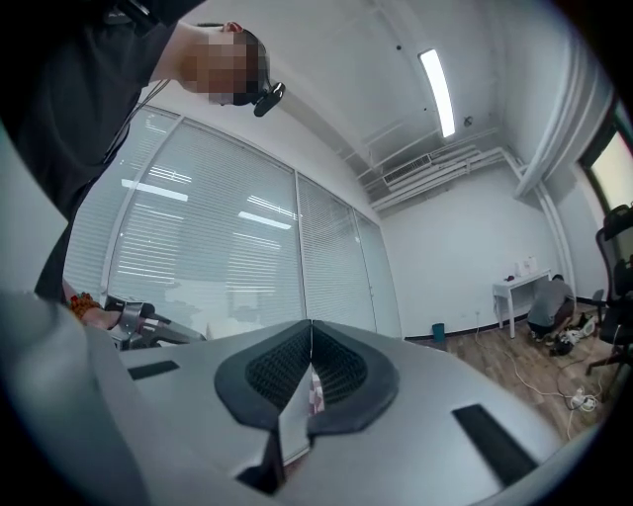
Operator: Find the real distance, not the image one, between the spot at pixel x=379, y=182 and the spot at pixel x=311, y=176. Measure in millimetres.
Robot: Measured in 3D, the distance from the spot at pixel x=379, y=182 to the spot at pixel x=311, y=176 is 1969 millimetres.
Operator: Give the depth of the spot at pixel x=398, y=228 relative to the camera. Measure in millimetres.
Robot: Measured from the camera, the spot at pixel x=398, y=228 is 2910 millimetres away.
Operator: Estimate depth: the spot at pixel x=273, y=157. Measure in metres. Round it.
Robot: The distance between the lens and the spot at pixel x=273, y=157 is 1.24 metres.
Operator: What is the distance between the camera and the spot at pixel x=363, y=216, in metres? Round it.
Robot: The distance from the camera to the spot at pixel x=363, y=216 is 2.46 metres.
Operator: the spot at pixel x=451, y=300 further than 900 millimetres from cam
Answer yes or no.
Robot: Yes
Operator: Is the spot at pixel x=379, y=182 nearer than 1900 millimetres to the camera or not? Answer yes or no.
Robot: No
